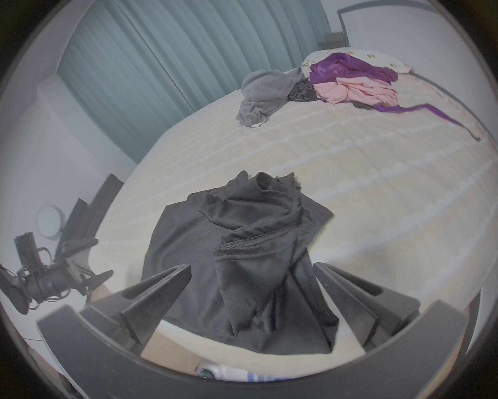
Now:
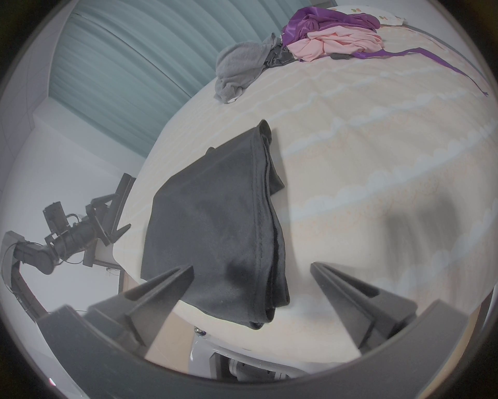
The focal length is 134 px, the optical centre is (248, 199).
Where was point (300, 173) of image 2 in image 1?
[349, 214]
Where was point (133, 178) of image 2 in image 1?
[120, 182]
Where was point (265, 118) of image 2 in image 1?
[304, 154]
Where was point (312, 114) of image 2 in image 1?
[350, 160]
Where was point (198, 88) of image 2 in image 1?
[203, 101]
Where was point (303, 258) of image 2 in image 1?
hidden
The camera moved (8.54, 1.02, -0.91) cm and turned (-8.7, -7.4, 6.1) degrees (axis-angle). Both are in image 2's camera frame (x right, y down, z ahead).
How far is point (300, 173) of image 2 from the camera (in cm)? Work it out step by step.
In image 1: (349, 214)
Lens distortion: too large to triangulate
Depth by eye ≈ 13.0 cm
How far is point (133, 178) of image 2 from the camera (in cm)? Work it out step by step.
In image 1: (120, 182)
Lens distortion: too large to triangulate
Depth by eye ≈ 195.3 cm
